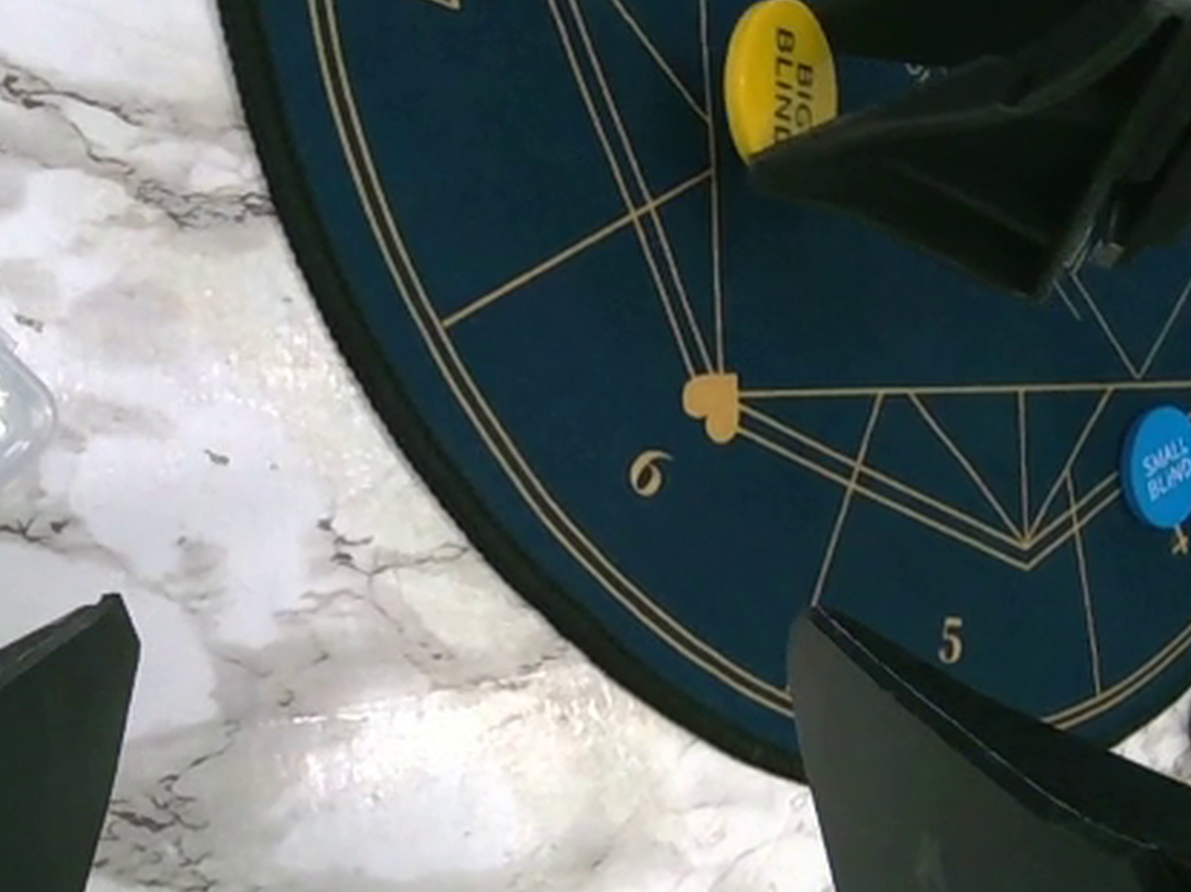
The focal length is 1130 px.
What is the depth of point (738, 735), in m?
0.36
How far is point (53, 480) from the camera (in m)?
0.27
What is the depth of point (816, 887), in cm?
38.5
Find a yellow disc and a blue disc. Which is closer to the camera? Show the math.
Yellow disc: at (776, 76), depth ≈ 30.3 cm
Blue disc: at (1166, 466), depth ≈ 46.4 cm
Compare the depths: 30.3 < 46.4
Closer to the camera: yellow disc
